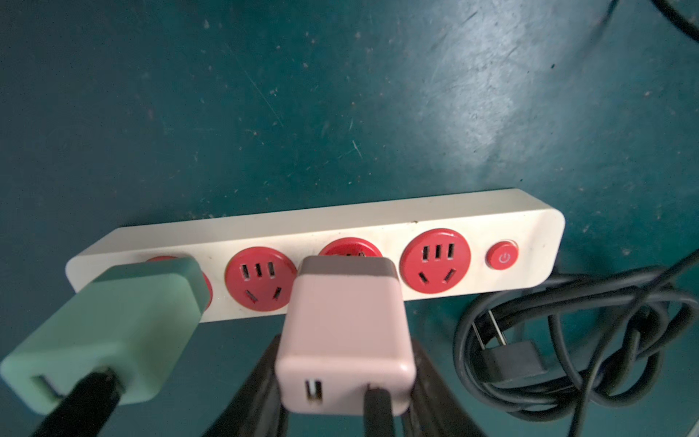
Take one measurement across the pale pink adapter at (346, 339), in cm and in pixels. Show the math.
Real span ~ 4.0 cm
Edge pixels: (284, 324), (414, 357)
Span in pixels = sqrt((414 - 284)**2 + (357 - 324)**2) = 134 px
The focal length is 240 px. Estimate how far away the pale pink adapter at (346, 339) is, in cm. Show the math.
Depth = focal length * real span / span in pixels = 240 * 4.0 / 134 = 7.2 cm
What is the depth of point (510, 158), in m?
0.137
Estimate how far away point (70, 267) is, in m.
0.114
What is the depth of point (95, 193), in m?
0.127
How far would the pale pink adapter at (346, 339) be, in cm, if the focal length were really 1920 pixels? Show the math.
Depth = focal length * real span / span in pixels = 1920 * 4.0 / 134 = 57.3 cm
